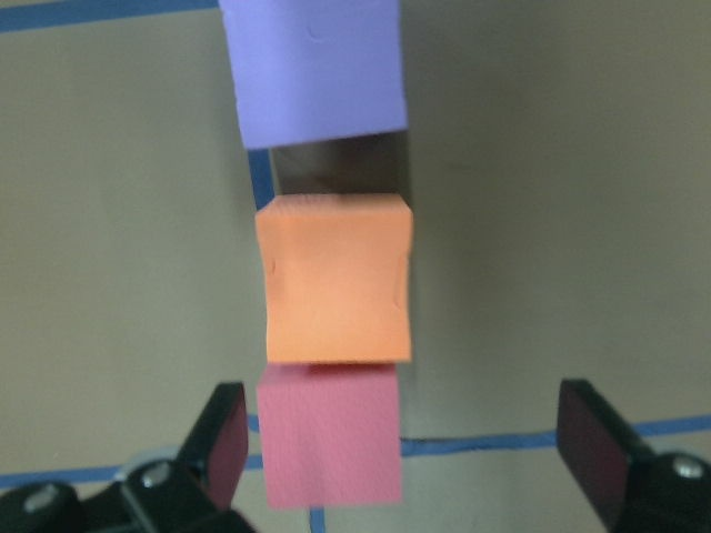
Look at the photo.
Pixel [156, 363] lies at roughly 274 millimeters from the camera.
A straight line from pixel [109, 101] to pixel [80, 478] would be 207 millimeters long.
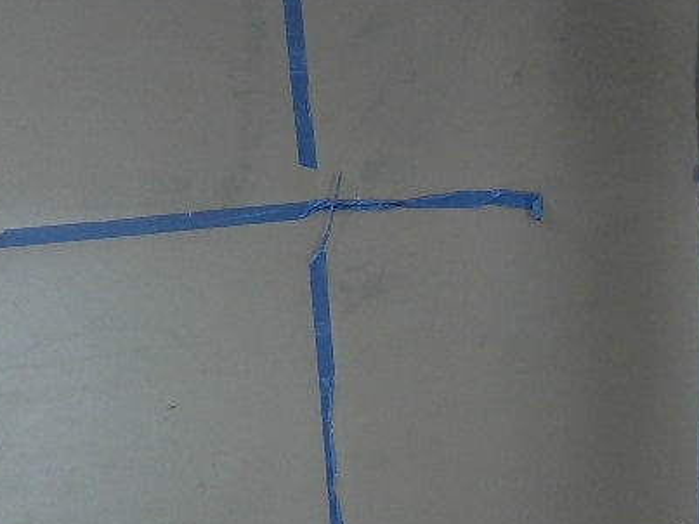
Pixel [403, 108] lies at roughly 459 millimeters from the camera.
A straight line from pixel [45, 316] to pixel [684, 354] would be 384 millimeters long.
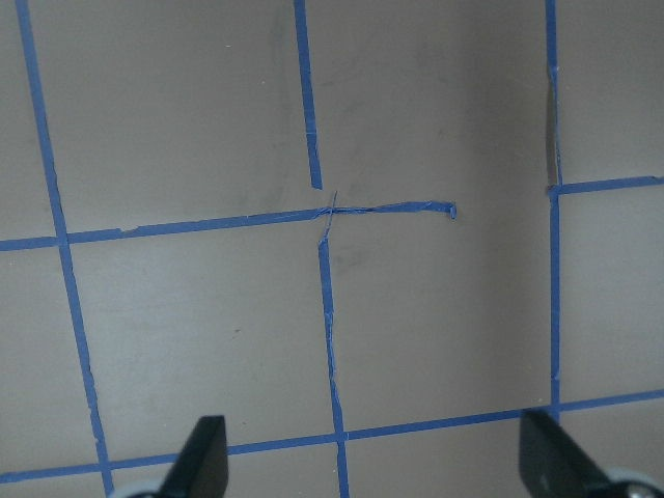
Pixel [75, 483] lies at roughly 498 millimeters from the camera.
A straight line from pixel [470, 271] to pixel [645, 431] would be 284 millimeters long.
